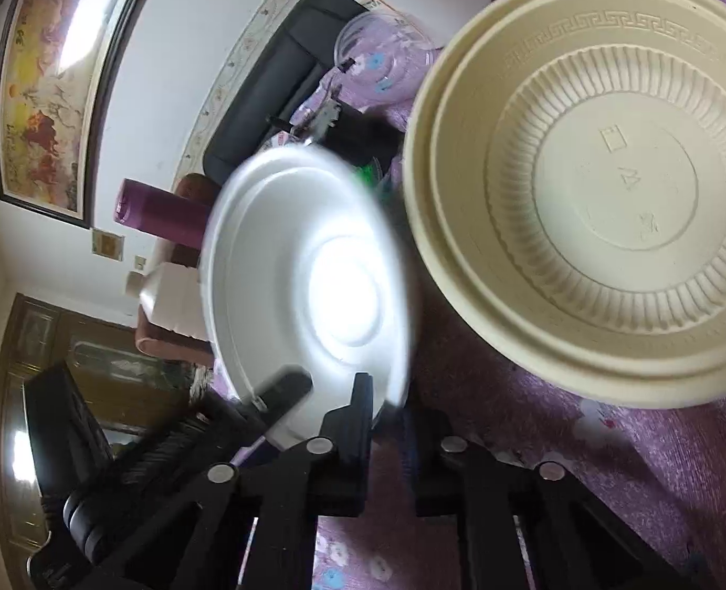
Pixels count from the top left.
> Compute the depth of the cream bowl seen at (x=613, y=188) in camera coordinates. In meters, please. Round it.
0.08 m
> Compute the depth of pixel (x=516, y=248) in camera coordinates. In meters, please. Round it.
0.10 m
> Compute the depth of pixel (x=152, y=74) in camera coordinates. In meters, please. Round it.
1.03 m
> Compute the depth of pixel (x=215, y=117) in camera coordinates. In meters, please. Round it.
1.33 m
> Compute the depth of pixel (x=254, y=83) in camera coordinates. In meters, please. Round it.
1.08 m
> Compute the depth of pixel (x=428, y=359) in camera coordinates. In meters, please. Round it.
0.14 m
